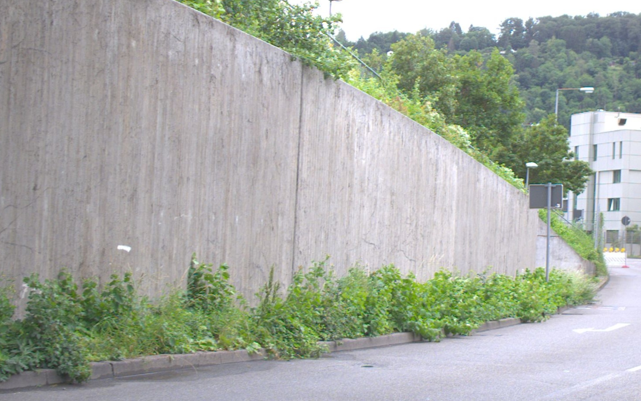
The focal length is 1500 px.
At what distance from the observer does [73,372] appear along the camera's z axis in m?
12.3

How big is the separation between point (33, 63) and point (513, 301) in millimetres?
13947

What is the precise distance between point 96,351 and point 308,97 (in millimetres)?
8076

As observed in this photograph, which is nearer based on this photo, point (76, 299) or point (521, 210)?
point (76, 299)

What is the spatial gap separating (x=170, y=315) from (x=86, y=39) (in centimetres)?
317

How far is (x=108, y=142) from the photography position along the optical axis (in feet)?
50.3

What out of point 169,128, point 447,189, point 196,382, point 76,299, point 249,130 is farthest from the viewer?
point 447,189

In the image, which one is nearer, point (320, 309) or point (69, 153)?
point (69, 153)

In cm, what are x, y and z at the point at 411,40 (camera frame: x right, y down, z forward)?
(316, -550, 5193)

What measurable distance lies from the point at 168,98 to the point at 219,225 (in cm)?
192

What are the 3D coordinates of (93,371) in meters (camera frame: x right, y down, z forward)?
(-1.84, 1.38, 12.15)

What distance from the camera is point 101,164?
15271 mm

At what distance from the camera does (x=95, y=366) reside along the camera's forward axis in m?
12.4

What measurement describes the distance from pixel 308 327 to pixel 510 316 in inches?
385

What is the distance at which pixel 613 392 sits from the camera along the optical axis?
44.2ft

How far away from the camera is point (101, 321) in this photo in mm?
14853

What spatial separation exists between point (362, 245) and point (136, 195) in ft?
23.0

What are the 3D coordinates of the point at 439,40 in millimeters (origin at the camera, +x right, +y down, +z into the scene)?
(4134, -5468, 51659)

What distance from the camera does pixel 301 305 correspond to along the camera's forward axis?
16636 millimetres

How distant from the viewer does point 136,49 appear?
15795mm

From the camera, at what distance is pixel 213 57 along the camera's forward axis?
17.3 m

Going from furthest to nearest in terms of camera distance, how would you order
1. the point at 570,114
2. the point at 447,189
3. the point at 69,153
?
the point at 570,114, the point at 447,189, the point at 69,153

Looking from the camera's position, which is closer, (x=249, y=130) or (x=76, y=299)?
(x=76, y=299)
